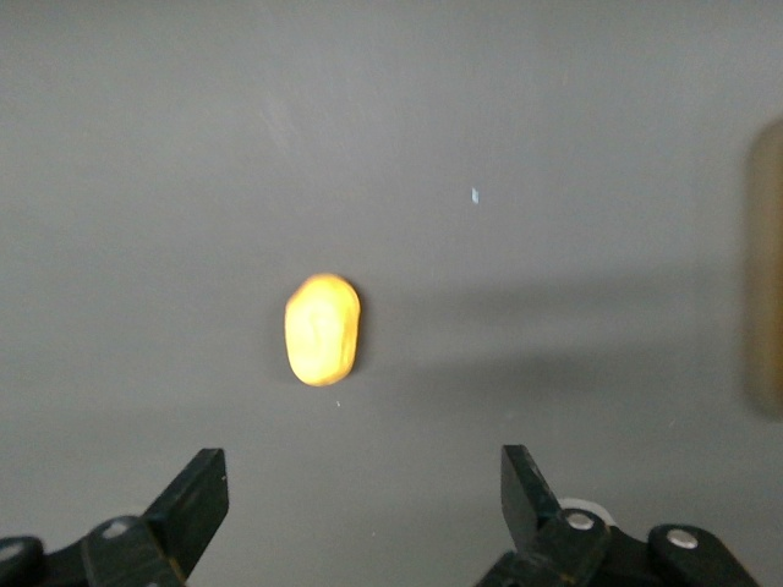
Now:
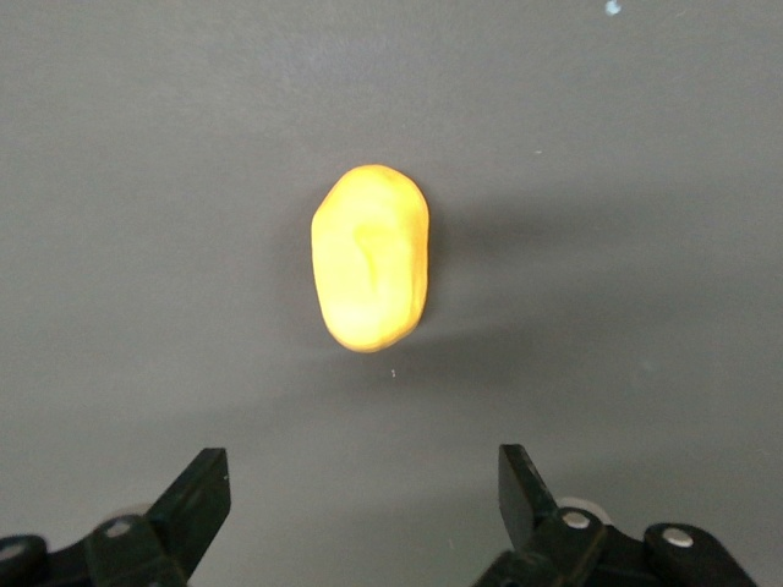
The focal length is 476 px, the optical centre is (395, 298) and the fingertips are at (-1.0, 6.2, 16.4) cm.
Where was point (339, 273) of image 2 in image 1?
[297, 338]
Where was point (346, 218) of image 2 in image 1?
[305, 307]
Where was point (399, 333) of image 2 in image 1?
[333, 377]
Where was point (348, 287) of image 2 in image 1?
[302, 347]
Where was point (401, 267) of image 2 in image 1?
[336, 338]
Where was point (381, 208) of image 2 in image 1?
[326, 303]
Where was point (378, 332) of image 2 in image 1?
[320, 375]
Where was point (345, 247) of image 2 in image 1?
[302, 323]
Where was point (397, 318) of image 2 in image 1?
[332, 368]
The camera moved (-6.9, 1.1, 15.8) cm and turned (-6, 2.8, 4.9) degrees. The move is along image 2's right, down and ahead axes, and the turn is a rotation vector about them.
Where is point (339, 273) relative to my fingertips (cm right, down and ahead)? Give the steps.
In image 1: (297, 338)
Lens distortion: small
With the camera's turn undone = (297, 338) rotated by (6, -2.8, -4.9) degrees = (275, 298)
Shift in x = 275 - 339 = -64 px
Pixels from centre = 275 - 395 = -120 px
Depth = (focal length * move right - pixels from centre * move ahead) / shift = (476 * (-6.9) - (-120) * 15.8) / (-64) = (-3284.4 - (-1896)) / (-64) = -1388.4 / (-64) = 21.7 cm
Right of the camera = (x - centre x) * depth / focal length = (339 - 395) * 21.7 / 476 = -2.6 cm
Down from the camera = (y - centre y) * depth / focal length = (273 - 298) * 21.7 / 476 = -1.1 cm
From the fingertips = (right, down, depth) - fingertips = (-2.6, -1.1, 21.7) - (-1.0, 6.2, 16.4) = (-1.6, -7.3, 5.3) cm
Between the fingers? no
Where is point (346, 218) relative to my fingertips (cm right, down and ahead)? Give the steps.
In image 1: (305, 307)
Lens distortion: small
With the camera's turn undone = (305, 307) rotated by (6, -2.8, -4.9) degrees = (279, 266)
Shift in x = 279 - 346 = -67 px
Pixels from centre = 279 - 395 = -116 px
Depth = (focal length * move right - pixels from centre * move ahead) / shift = (476 * (-6.9) - (-116) * 15.8) / (-67) = (-3284.4 - (-1832.8)) / (-67) = -1451.6 / (-67) = 21.7 cm
Right of the camera = (x - centre x) * depth / focal length = (346 - 395) * 21.7 / 476 = -2.2 cm
Down from the camera = (y - centre y) * depth / focal length = (218 - 298) * 21.7 / 476 = -3.6 cm
From the fingertips = (right, down, depth) - fingertips = (-2.2, -3.6, 21.7) - (-1.0, 6.2, 16.4) = (-1.2, -9.8, 5.3) cm
Between the fingers? no
